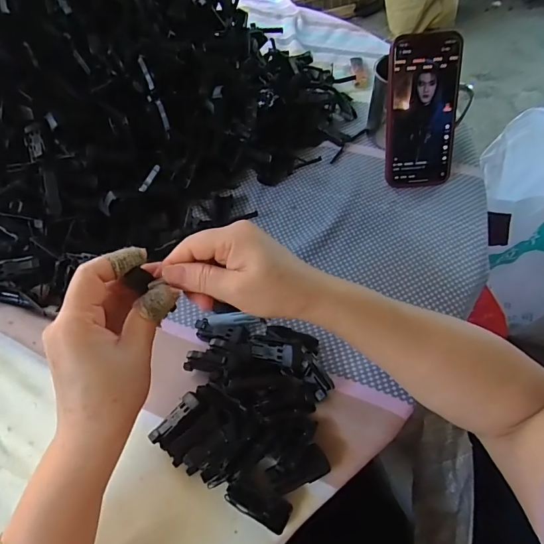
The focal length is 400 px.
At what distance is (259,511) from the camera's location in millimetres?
280

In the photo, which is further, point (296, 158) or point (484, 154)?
point (484, 154)

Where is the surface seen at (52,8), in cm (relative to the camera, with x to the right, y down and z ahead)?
(-23.6, -28.3, 43.0)

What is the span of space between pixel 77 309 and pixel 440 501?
468 mm

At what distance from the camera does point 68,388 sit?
230mm

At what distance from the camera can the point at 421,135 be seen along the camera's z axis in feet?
1.527

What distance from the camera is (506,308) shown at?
3.726 feet

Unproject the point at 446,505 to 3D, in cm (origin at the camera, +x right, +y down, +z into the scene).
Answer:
(20.2, 27.1, 46.4)

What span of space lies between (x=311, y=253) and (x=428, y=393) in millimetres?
181

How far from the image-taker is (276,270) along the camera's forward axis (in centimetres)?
26.4

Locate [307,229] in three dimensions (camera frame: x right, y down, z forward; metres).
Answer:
(0.040, -0.048, 0.450)

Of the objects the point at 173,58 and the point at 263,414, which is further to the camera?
the point at 173,58

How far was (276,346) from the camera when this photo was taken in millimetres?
314

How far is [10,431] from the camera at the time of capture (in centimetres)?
32.7

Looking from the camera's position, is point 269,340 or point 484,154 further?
point 484,154

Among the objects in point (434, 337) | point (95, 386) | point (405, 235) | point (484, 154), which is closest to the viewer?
point (95, 386)

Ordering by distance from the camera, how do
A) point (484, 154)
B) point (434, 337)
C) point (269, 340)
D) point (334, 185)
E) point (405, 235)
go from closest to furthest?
1. point (434, 337)
2. point (269, 340)
3. point (405, 235)
4. point (334, 185)
5. point (484, 154)

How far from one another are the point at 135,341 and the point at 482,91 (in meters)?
2.563

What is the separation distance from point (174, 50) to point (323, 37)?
0.414m

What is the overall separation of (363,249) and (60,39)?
410mm

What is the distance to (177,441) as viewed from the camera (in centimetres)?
30.3

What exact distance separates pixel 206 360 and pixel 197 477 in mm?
88

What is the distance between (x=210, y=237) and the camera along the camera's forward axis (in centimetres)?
27.3
